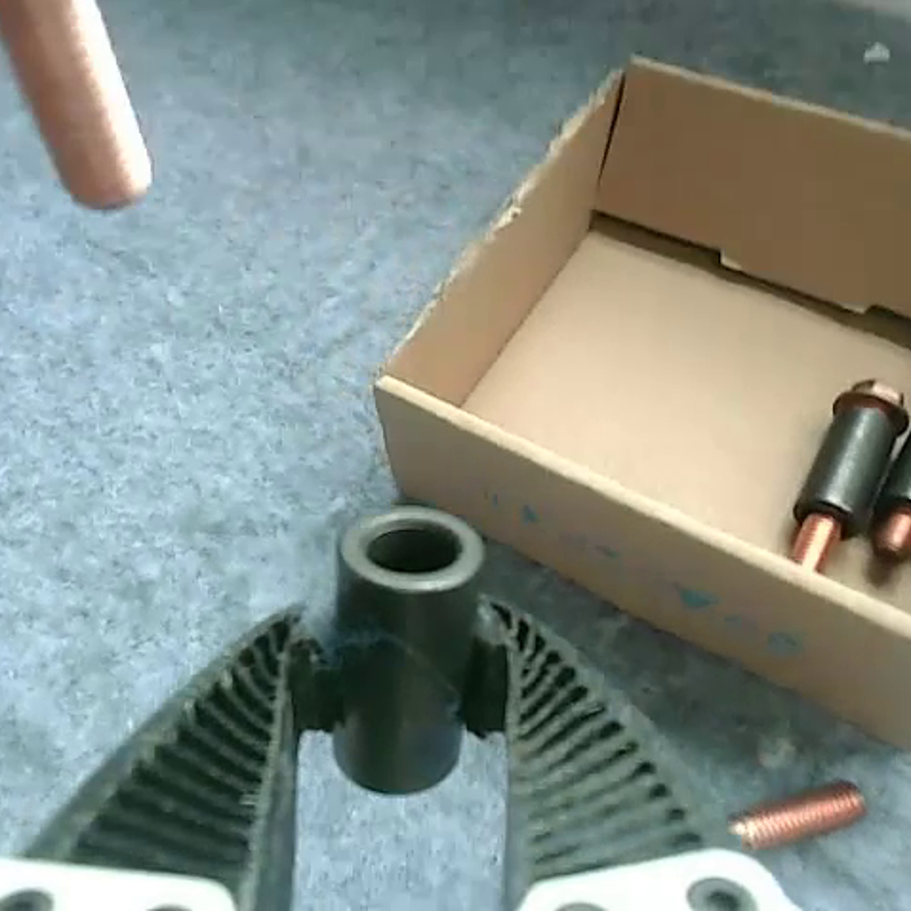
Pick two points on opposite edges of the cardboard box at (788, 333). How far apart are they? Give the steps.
Physical size ≈ 15.9 cm
Endpoints: (646, 620), (890, 129)
Apparent size = √((890 - 646)² + (620 - 129)²) = 548 px
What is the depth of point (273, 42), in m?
0.396
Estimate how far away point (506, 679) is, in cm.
11.3
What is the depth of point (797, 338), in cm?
27.7
